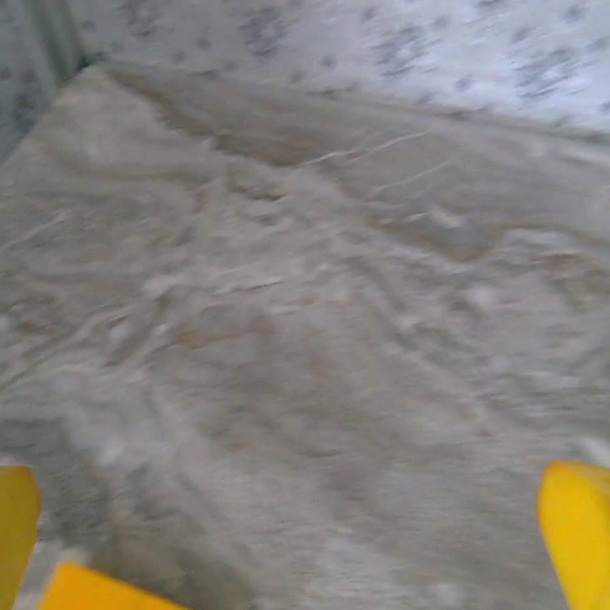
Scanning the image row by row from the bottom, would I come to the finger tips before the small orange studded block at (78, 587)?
No.
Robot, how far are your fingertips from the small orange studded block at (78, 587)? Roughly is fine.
It measures 158 millimeters.
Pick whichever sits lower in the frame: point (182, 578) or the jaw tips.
Point (182, 578) is lower in the frame.
